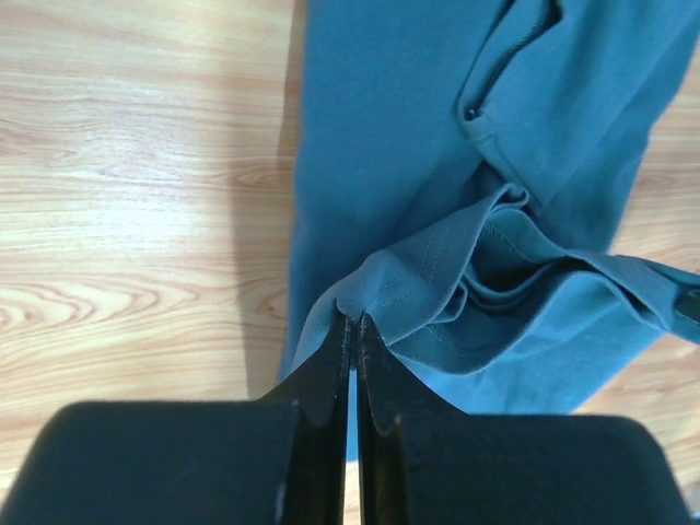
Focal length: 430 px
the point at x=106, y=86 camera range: 0.161m.
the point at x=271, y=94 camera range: 0.178m.
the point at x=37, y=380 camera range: 0.212m.
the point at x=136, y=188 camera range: 0.181m.
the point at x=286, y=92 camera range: 0.179m.
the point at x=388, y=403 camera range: 0.075m.
